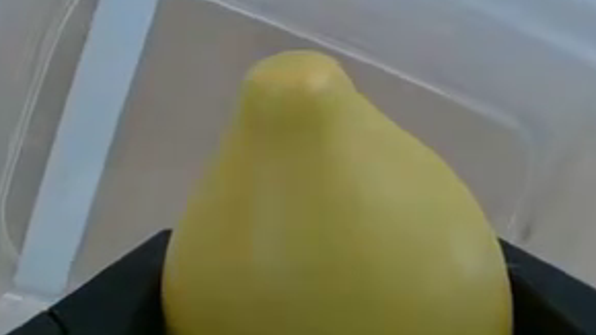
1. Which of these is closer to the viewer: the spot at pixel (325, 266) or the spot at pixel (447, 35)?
spot at pixel (325, 266)
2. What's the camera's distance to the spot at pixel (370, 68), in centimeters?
16
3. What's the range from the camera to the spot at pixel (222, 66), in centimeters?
15
